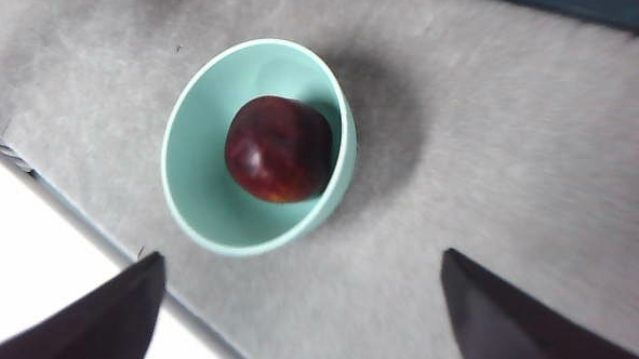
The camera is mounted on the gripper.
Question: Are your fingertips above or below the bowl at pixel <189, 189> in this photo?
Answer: Below.

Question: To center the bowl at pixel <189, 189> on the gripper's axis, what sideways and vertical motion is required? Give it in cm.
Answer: Left: 6.7 cm, then down: 5.5 cm.

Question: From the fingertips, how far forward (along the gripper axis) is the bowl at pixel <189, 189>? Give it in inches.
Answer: ~6.1 in.

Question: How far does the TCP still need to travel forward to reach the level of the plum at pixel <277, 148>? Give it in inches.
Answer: ~5.2 in.

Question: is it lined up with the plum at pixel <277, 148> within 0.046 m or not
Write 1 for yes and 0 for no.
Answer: 1

